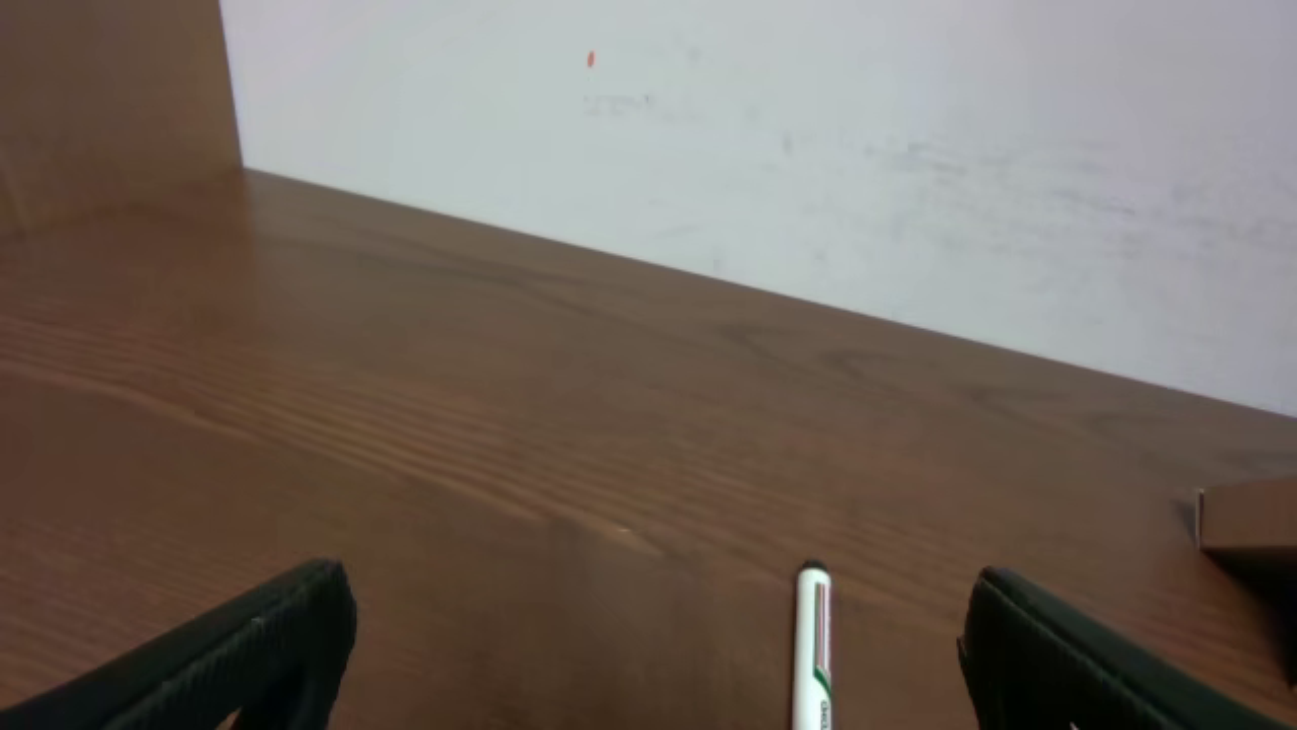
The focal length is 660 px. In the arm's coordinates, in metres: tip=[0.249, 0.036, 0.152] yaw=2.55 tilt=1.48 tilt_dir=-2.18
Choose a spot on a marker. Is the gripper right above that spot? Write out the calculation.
Marker: pixel (813, 680)
Spot straight below the gripper: below the picture
Gap right in the picture ≈ 0.090 m
Gap up in the picture ≈ 0.094 m
Picture right, in the arm's axes = (cos(yaw), sin(yaw)) = (cos(2.55), sin(2.55)) = (-0.830, 0.558)
Picture up, in the arm's axes = (-sin(yaw), cos(yaw)) = (-0.558, -0.830)
Move = gap right × picture right + gap up × picture up = 0.090 × (-0.830, 0.558) + 0.094 × (-0.558, -0.830) = (-0.127, -0.028) m
New position = tip + move = (0.249, 0.036) + (-0.127, -0.028) = (0.122, 0.008) m
Distance to move = √((-0.127)² + (-0.028)²) = 0.130 m
Lined up (within 0.02 m)? 0.130 ≥ 0.02, so no
